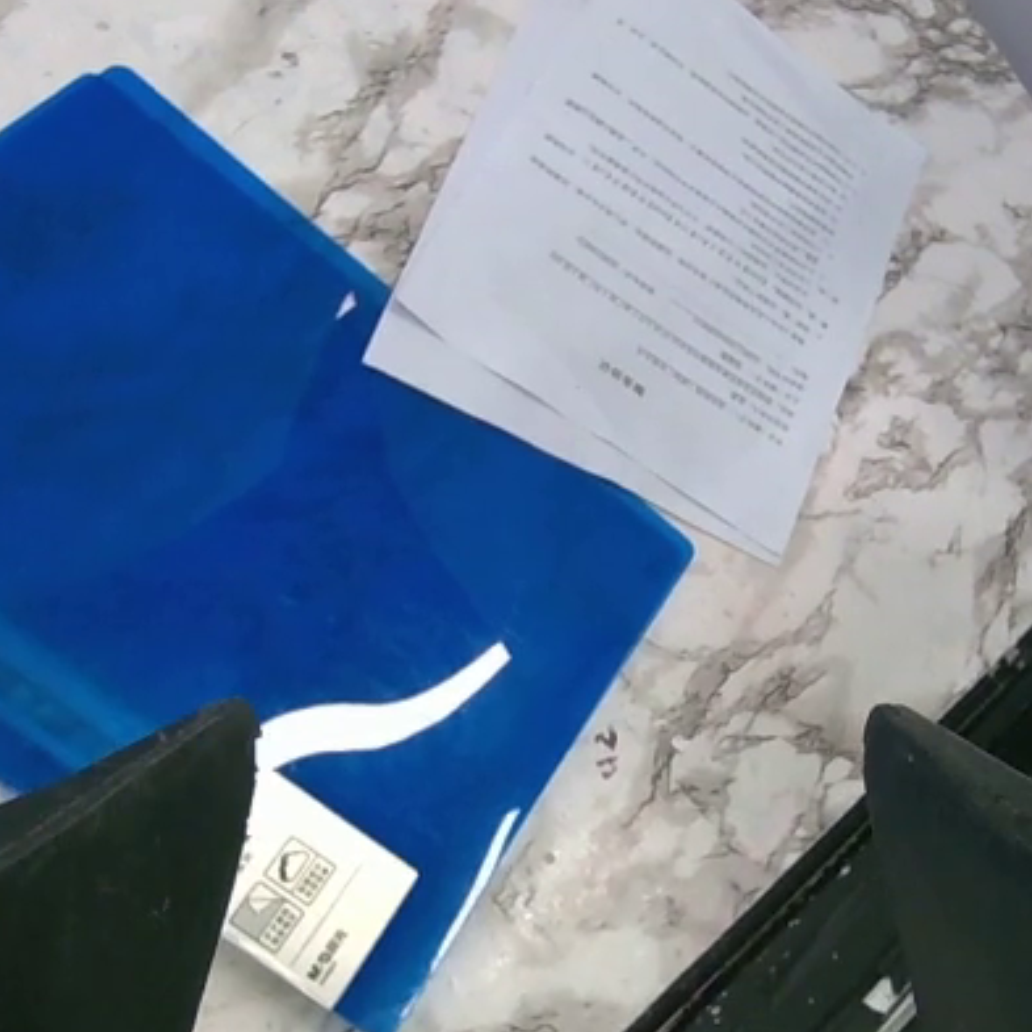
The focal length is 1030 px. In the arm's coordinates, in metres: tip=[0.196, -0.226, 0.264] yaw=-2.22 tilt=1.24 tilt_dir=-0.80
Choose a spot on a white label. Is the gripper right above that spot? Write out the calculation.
White label: pixel (319, 886)
Spot straight below the gripper: (302, 852)
Gap right in the picture ≈ 0.006 m
Gap up in the picture ≈ -0.012 m
Picture right, in the arm's axes = (cos(yaw), sin(yaw)) = (cos(-2.22), sin(-2.22)) = (-0.605, -0.797)
Picture up, in the arm's axes = (-sin(yaw), cos(yaw)) = (0.797, -0.605)
Move = gap right × picture right + gap up × picture up = 0.006 × (-0.605, -0.797) + (-0.012) × (0.797, -0.605) = (-0.013, 0.002) m
New position = tip + move = (0.196, -0.226) + (-0.013, 0.002) = (0.183, -0.224) m
Length of the move = √((-0.013)² + 0.002²) = 0.013 m
Lined up (within 0.02 m)? 0.013 < 0.02, so yes
